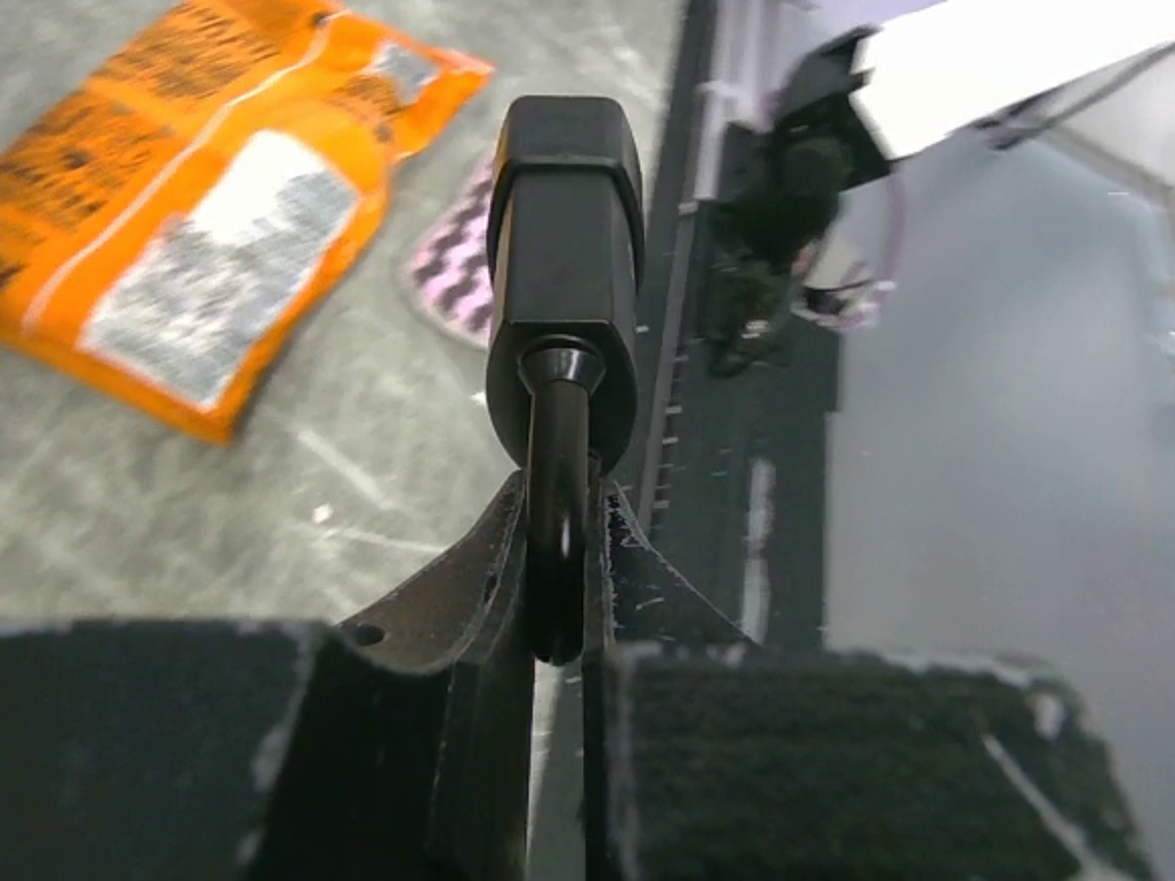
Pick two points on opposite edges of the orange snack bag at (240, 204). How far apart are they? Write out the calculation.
Actual size ≈ 15.6 cm
Edge pixels: (79, 89), (339, 276)
Apparent size = √((339 − 79)² + (276 − 89)²) = 320 px
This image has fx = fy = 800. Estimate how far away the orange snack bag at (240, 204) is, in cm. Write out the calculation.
Depth = focal length × actual size / apparent size = 800 × 15.6 / 320 = 39.0 cm
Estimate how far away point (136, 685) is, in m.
0.033
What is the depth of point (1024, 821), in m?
0.030
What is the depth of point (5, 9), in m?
0.419
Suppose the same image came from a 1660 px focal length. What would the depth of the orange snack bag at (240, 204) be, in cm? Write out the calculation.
Depth = focal length × actual size / apparent size = 1660 × 15.6 / 320 = 80.9 cm
